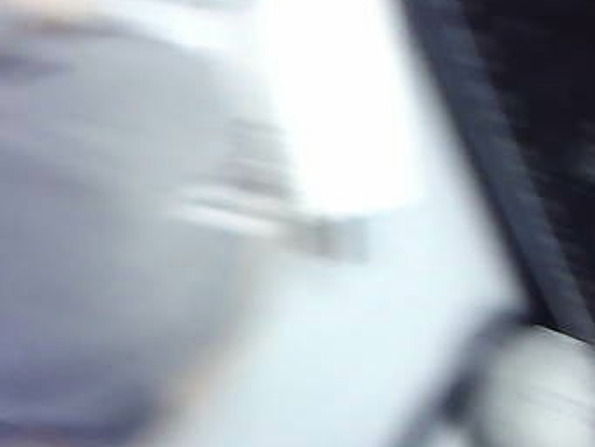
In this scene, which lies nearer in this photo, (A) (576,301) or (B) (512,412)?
(B) (512,412)

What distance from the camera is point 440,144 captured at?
315mm

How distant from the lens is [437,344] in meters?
0.308

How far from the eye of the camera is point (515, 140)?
11.78 inches

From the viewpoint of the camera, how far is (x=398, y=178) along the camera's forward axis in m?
0.249

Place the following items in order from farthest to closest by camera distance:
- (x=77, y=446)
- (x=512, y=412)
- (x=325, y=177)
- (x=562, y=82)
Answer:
(x=562, y=82) > (x=512, y=412) > (x=325, y=177) > (x=77, y=446)

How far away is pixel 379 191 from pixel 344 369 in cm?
6.8

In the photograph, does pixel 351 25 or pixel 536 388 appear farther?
pixel 536 388

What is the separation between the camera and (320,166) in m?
0.227

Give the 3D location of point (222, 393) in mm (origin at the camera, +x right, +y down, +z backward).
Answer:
(-22, 51, -237)

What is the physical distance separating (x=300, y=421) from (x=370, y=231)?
0.237 feet

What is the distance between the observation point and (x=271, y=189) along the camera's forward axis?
238 mm

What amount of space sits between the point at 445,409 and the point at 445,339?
0.027 m

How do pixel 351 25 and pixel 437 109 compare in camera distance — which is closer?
pixel 351 25

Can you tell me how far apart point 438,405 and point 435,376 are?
0.039 ft

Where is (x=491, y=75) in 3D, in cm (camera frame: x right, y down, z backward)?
(7.1, -5.4, -29.0)

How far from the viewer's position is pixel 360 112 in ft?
0.784

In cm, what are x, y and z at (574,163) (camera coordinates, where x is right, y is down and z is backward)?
(11.2, -2.4, -31.5)

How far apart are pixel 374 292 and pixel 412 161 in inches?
2.14

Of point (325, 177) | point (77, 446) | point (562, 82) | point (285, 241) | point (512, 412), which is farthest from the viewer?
point (562, 82)

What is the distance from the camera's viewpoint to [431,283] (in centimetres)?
30.8

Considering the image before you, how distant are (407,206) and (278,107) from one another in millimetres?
88

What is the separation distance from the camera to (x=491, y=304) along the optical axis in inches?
13.16
